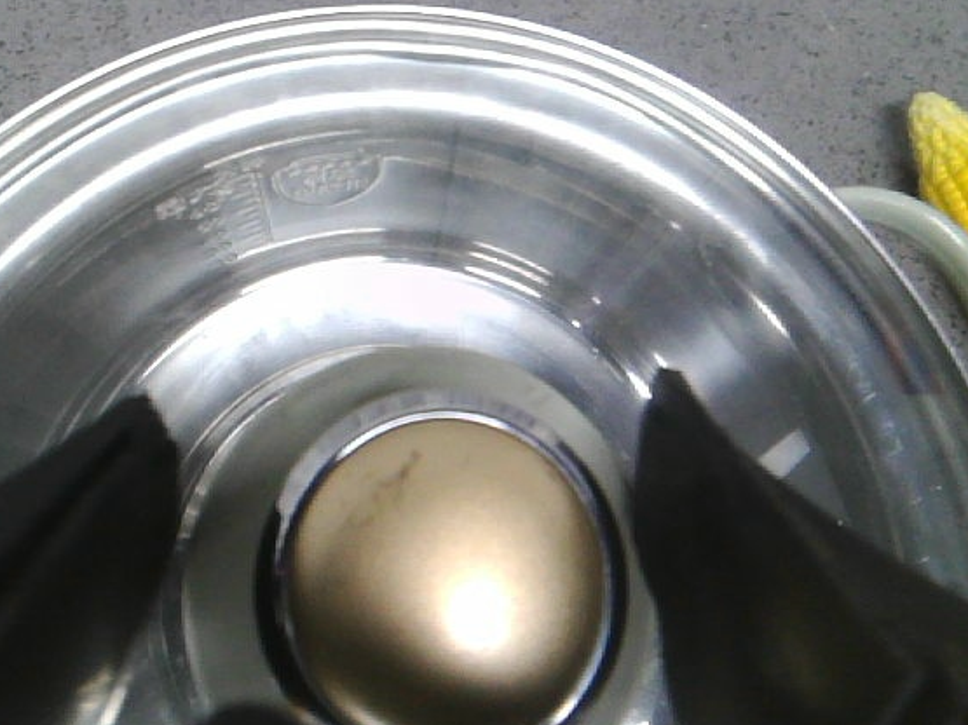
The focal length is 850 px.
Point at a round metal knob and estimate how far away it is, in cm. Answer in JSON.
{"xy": [445, 569], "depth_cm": 10.1}
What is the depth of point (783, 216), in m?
0.192
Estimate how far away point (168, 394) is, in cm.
21.3
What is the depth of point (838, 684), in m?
0.072
